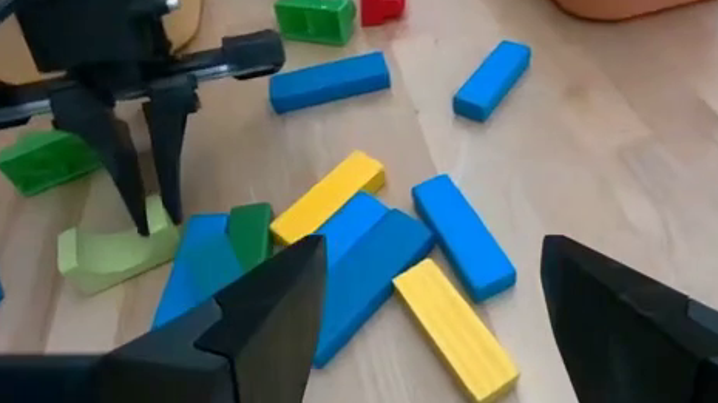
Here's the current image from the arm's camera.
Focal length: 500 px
Side to side, the width of the pale yellow block seen at x=474, y=357 is about 2.6 cm.
In the real world, the longest dimension of the pale yellow block seen at x=474, y=357 is about 7.2 cm.
Going straight from the yellow-green block seen at x=101, y=258 to the pale yellow block seen at x=474, y=357 covers 21.4 cm.
The yellow-green block seen at x=101, y=258 has a depth from the camera of 28.4 cm.
The pale yellow block seen at x=474, y=357 has a depth from the camera of 22.5 cm.
